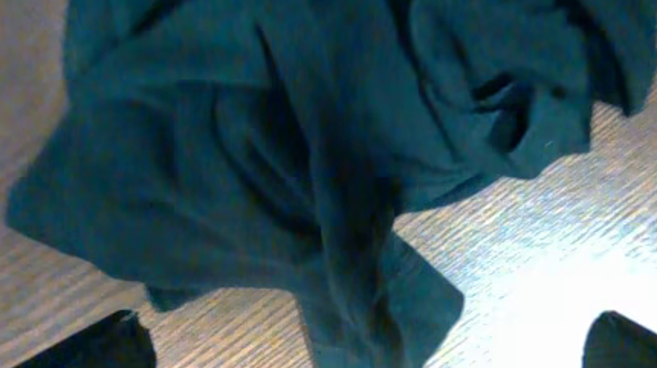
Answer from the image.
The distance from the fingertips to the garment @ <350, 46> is 0.08 metres.
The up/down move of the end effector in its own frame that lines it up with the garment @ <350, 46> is 0.04 metres up.
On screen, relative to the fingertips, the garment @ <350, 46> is higher.
